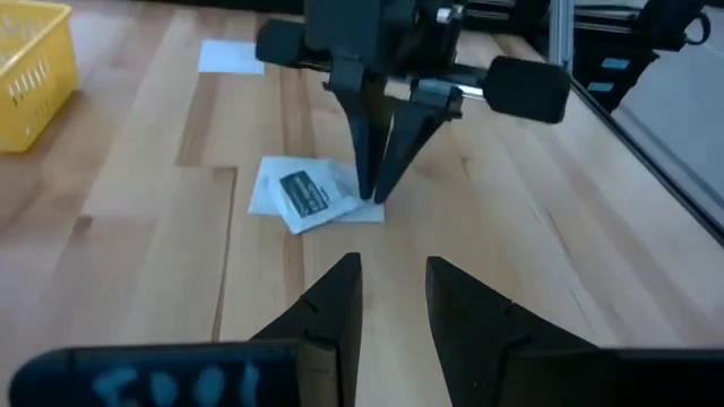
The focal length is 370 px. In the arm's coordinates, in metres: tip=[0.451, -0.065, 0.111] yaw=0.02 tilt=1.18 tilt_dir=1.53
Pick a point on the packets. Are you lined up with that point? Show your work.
Packets: pixel (308, 196)
Where the gripper would land if lowered vertically: (358, 393)
Gap right in the image ≈ -0.038 m
Gap up in the image ≈ 0.121 m
Image right, in the arm's axes = (cos(yaw), sin(yaw)) = (cos(0.02), sin(0.02)) = (1.000, 0.020)
Image up, in the arm's axes = (-sin(yaw), cos(yaw)) = (-0.020, 1.000)
Move = gap right × image right + gap up × image up = -0.038 × (1.000, 0.020) + 0.121 × (-0.020, 1.000) = (-0.040, 0.120) m
Goal = tip + move = (0.451, -0.065) + (-0.040, 0.120) = (0.411, 0.055) m
Length of the move = √((-0.040)² + 0.120²) = 0.126 m
Lined up (within 0.02 m)? 0.126 ≥ 0.02, so no
